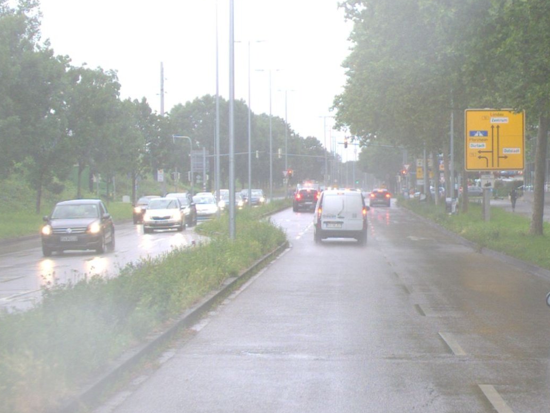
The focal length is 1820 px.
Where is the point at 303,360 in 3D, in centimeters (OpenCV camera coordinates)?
(27, 142, 1688)

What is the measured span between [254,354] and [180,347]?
891 mm

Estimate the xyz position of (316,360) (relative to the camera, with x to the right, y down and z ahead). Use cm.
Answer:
(38, 142, 1695)

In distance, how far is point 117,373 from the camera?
46.3 ft

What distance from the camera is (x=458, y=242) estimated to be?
78.8m

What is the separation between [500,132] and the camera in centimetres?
7837

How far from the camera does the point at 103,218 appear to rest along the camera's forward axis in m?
54.4

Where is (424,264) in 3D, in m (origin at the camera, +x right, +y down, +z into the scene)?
(6.48, 2.52, 78.51)

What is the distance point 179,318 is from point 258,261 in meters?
15.2

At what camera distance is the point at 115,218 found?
5477 cm

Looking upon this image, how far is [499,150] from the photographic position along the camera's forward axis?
7837cm

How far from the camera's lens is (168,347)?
1726 centimetres

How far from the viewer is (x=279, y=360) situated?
55.9 ft

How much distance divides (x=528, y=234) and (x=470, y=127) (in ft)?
89.7

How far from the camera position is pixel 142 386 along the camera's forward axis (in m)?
14.5
